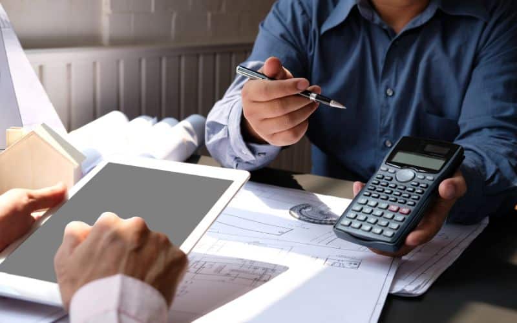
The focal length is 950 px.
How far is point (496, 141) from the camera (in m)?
1.297
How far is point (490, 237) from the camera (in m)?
1.154
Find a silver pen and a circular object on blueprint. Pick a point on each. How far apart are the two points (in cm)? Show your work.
Silver pen: at (303, 93), depth ≈ 117.8 cm
Circular object on blueprint: at (313, 214), depth ≈ 119.8 cm
Gap in the image plane ≈ 15.2 cm
Depth gap = 119.8 - 117.8 = 2.0 cm
Straight-line distance = sqrt(gap in the image plane^2 + depth gap^2) = sqrt(15.2^2 + 2.0^2) = 15.3 cm
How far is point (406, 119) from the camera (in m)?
1.475
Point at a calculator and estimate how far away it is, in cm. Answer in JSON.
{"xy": [399, 192], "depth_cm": 110.7}
